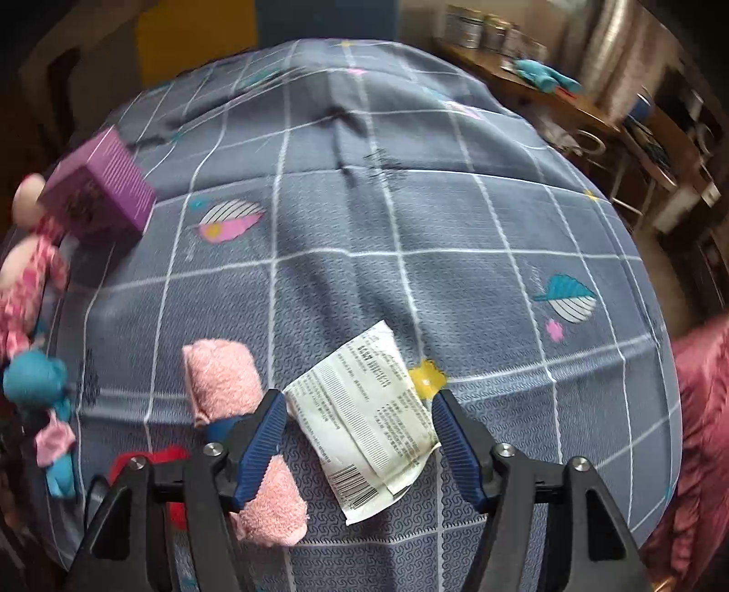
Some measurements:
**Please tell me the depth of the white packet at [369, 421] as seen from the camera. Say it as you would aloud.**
Fifteen centimetres

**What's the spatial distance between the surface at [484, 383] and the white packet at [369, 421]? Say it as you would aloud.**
Nine centimetres

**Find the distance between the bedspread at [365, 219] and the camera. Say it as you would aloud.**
Twenty-three centimetres

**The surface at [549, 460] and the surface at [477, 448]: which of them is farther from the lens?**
The surface at [549, 460]

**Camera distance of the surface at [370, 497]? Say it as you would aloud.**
Thirteen centimetres

